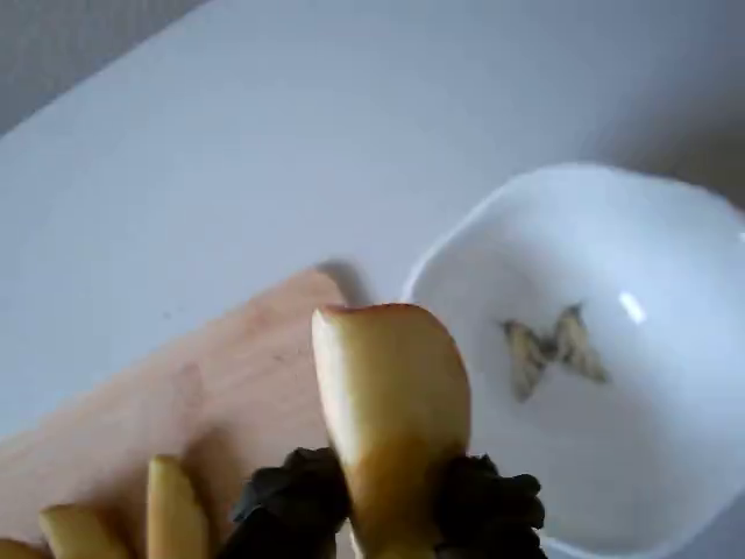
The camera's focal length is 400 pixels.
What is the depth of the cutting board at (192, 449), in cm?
23.8
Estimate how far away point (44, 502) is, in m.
0.246
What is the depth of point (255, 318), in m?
0.240
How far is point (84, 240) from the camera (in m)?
0.278
